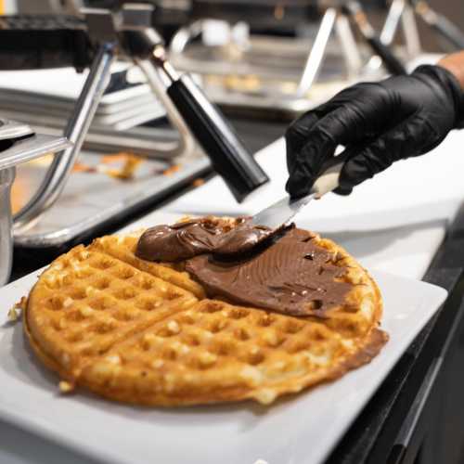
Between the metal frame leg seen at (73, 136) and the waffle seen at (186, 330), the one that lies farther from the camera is the metal frame leg.
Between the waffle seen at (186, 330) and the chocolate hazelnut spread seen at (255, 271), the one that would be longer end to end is the waffle.
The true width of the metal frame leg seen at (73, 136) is 13 mm.
